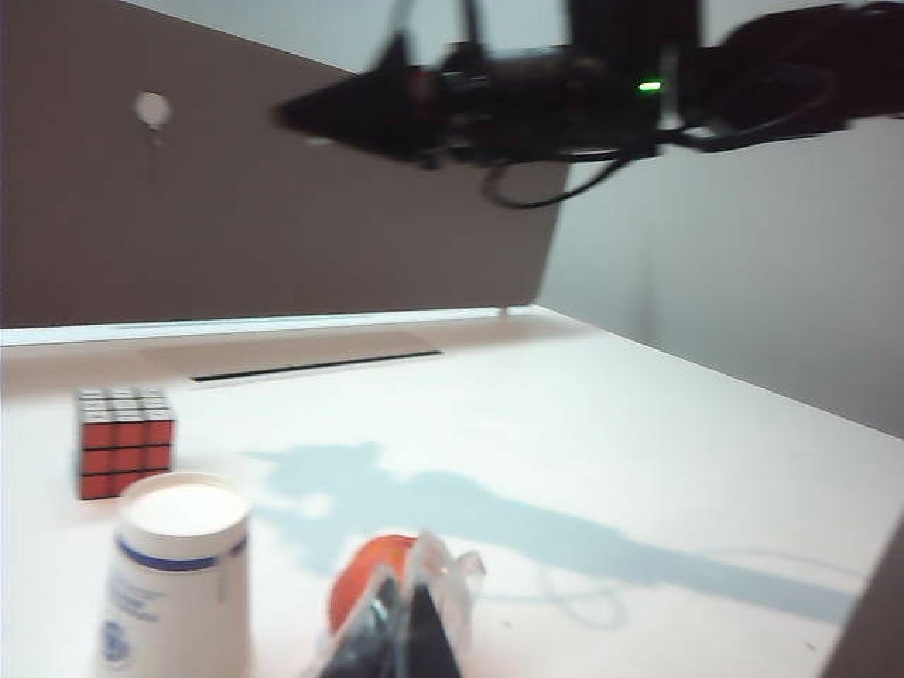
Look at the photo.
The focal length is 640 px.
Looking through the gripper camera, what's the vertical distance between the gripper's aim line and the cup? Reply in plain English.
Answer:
Aligning the fingers with the cup, as seen in the wrist camera, takes a vertical move of 15.6 cm down.
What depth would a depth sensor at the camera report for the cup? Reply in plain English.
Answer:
Seen from the camera, the cup lies at a depth of 27.2 cm.
